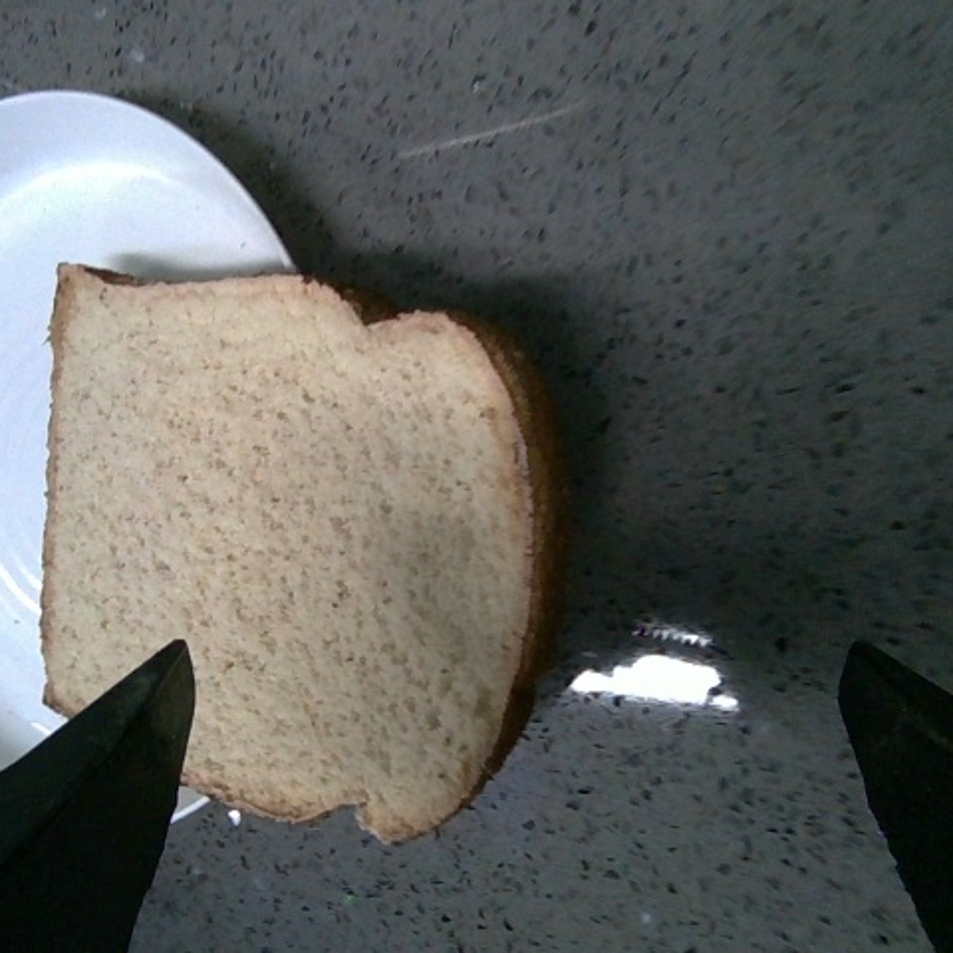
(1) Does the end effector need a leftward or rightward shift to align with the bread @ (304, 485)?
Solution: Left.
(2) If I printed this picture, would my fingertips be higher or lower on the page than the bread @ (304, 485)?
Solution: Lower.
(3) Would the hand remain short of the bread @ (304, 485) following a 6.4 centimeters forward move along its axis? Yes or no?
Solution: No.
